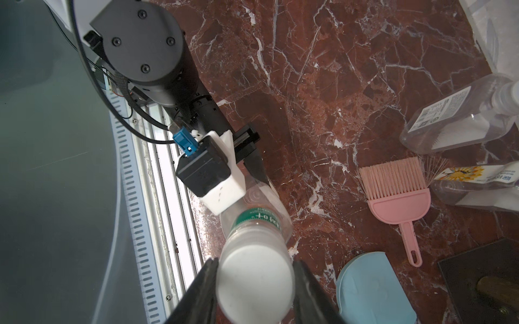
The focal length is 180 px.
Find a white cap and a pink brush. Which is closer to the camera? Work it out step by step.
White cap: pixel (255, 274), depth ≈ 8.4 cm
Pink brush: pixel (393, 184), depth ≈ 37.0 cm
Compare the depths: 8.4 < 37.0
Closer: white cap
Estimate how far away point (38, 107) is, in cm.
41.9
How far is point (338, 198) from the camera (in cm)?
37.9
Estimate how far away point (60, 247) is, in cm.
38.2
